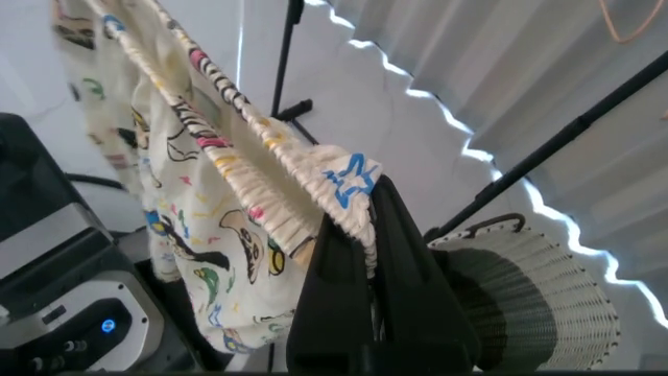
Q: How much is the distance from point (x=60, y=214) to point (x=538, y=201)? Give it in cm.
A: I get 160 centimeters.
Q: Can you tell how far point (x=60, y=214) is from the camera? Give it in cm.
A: I'd say 50 centimeters.
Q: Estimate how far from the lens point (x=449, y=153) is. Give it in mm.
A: About 1460 millimeters.
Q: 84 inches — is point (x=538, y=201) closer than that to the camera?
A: Yes
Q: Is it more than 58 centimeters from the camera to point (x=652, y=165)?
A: Yes
